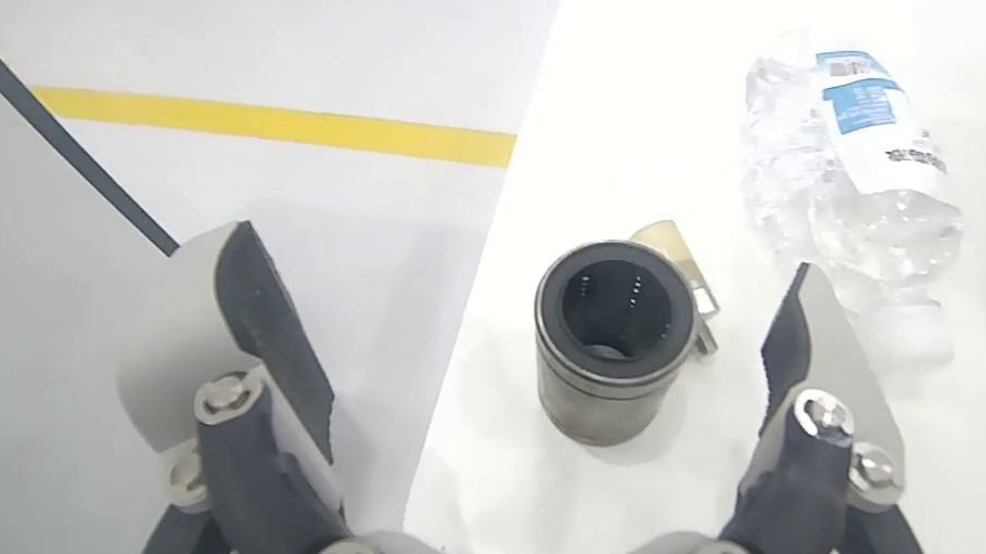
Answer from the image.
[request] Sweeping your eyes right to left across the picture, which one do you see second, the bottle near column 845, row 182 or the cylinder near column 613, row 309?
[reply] the cylinder
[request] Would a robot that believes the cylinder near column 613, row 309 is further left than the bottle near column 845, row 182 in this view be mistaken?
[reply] no
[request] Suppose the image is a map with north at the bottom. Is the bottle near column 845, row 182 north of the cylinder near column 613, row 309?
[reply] no
